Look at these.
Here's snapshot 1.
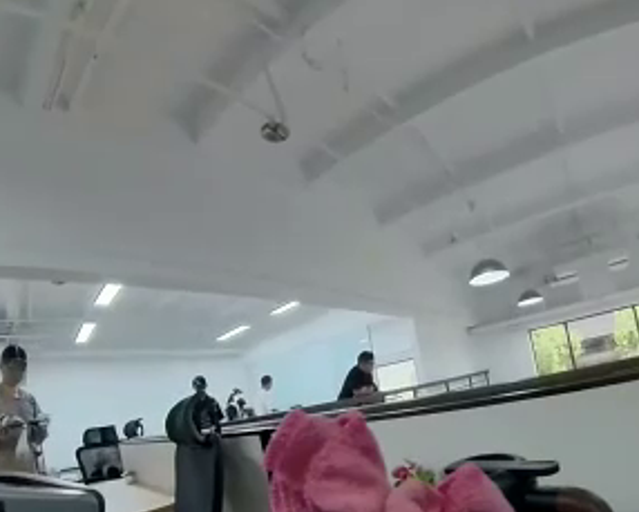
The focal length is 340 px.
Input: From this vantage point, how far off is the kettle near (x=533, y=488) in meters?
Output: approx. 0.18 m
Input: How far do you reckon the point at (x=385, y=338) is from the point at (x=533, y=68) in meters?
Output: approx. 4.29 m
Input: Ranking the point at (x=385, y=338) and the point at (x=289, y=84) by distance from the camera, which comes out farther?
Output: the point at (x=385, y=338)
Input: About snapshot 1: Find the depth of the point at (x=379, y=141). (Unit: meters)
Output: approx. 3.72 m
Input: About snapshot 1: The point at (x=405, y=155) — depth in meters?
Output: approx. 3.93 m
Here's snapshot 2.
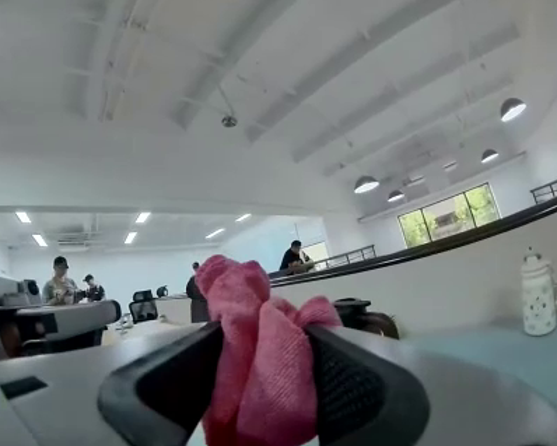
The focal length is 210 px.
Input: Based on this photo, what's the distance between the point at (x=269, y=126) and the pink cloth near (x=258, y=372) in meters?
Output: approx. 3.96 m
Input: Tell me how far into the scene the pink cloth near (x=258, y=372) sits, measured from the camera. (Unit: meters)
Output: approx. 0.09 m
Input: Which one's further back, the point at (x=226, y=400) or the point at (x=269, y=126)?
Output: the point at (x=269, y=126)
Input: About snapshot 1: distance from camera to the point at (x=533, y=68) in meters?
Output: approx. 2.75 m
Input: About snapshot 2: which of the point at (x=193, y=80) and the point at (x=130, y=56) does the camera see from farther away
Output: the point at (x=193, y=80)
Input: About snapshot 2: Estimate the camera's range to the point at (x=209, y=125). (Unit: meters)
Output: approx. 3.07 m
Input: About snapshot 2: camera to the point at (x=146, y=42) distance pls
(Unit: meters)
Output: approx. 1.54 m
